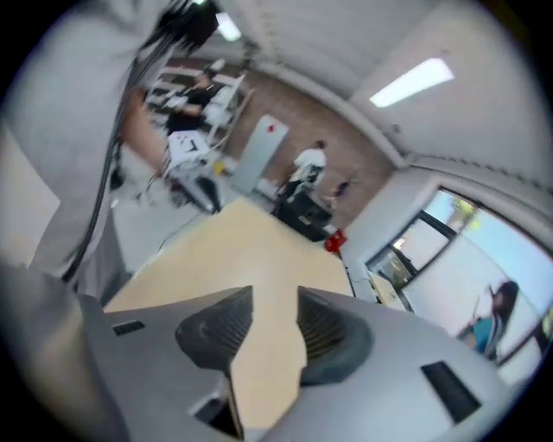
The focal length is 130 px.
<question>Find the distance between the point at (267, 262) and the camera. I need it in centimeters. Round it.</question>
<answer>Approx. 61 cm</answer>
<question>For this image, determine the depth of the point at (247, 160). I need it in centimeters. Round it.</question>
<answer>Approx. 241 cm</answer>
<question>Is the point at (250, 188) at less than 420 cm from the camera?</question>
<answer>Yes</answer>
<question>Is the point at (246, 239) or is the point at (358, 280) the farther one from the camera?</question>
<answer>The point at (358, 280)</answer>
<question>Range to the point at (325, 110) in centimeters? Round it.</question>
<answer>Approx. 217 cm</answer>
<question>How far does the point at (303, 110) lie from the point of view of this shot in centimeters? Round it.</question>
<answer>Approx. 227 cm</answer>
